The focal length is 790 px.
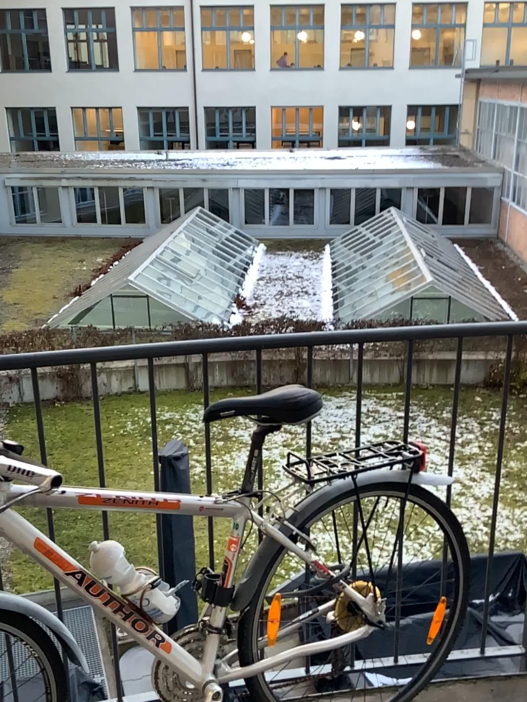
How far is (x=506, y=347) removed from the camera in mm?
1978

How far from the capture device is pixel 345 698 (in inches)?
82.1

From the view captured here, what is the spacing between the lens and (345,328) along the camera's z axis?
191cm

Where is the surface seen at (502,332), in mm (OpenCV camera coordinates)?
(591, -46, 1954)

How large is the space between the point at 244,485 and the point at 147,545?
25 cm

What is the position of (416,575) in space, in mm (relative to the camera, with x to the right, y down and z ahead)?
(413, 604, 2114)

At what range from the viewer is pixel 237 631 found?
1.85 metres

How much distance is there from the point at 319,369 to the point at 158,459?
46 cm

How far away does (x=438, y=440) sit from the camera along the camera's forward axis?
6.57 ft

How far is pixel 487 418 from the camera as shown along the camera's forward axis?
6.67 ft

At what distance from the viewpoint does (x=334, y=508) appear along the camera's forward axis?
1.91 m

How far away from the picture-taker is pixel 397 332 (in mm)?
1902

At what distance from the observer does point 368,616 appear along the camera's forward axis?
2.03 metres

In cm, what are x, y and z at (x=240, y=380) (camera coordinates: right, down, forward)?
(-5, 7, 187)

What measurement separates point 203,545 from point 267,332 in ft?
1.67
